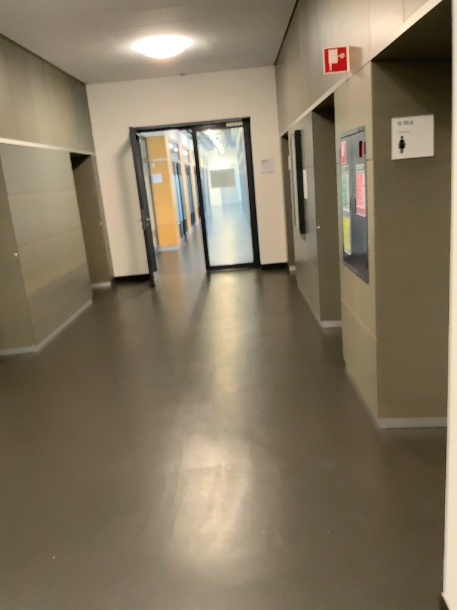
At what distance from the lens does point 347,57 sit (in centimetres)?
293

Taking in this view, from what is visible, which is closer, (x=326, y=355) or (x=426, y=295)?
(x=426, y=295)

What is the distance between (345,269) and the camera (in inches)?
144

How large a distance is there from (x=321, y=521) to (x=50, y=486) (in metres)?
1.49

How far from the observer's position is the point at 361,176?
3172 millimetres

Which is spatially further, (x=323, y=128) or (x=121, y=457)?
(x=323, y=128)

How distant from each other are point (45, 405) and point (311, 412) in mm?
2008

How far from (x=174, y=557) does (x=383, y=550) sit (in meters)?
0.89

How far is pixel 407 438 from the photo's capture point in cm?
300

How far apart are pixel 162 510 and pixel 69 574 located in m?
0.52

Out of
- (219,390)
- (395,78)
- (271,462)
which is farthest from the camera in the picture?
(219,390)

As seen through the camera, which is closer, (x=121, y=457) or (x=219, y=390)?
(x=121, y=457)

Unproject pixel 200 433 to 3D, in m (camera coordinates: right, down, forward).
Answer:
(-0.17, 0.86, 3.26)

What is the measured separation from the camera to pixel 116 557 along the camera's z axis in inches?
88.4

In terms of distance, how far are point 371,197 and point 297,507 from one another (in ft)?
5.43

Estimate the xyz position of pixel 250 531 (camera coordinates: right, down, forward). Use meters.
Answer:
(0.10, 1.05, 2.33)

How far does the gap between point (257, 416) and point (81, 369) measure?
6.28 ft

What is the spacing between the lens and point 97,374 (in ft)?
14.6

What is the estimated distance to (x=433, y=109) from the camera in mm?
2670

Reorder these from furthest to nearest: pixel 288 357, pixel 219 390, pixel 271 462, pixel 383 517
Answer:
pixel 288 357 → pixel 219 390 → pixel 271 462 → pixel 383 517

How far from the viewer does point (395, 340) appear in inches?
118

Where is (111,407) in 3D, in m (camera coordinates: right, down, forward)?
(-0.84, 0.80, 3.76)

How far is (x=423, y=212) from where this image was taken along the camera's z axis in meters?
2.80
